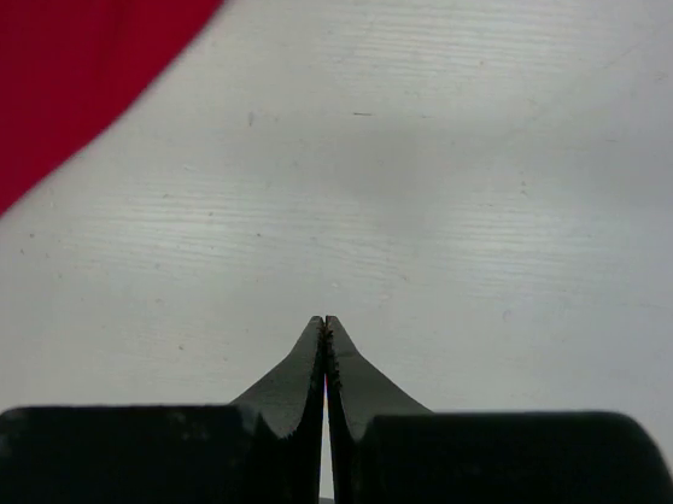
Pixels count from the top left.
Where along the depth axis is the spot at column 162, row 113, counting from the camera in centimetres? About 27.2 centimetres
What's the depth to the spot at column 491, row 47 in centimetres? About 24.3 centimetres
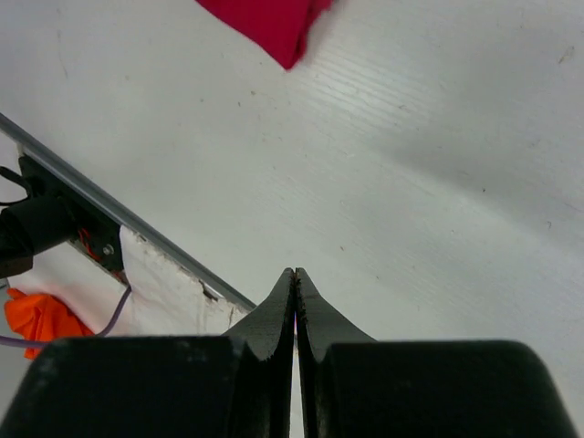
Where along the depth axis is the spot at column 217, row 182, counting from the camera in centimetres? About 29.3 centimetres
What's the depth to the spot at column 113, row 255 in centimetres? About 42.6 centimetres
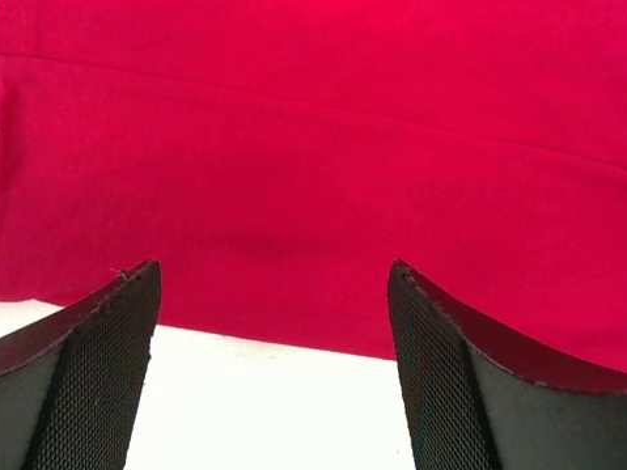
Where along the depth axis is the spot at column 34, row 316, counting from the camera in centimetres? About 24.6 centimetres
What's the depth to the spot at column 279, row 236 in centimetres? About 24.4 centimetres
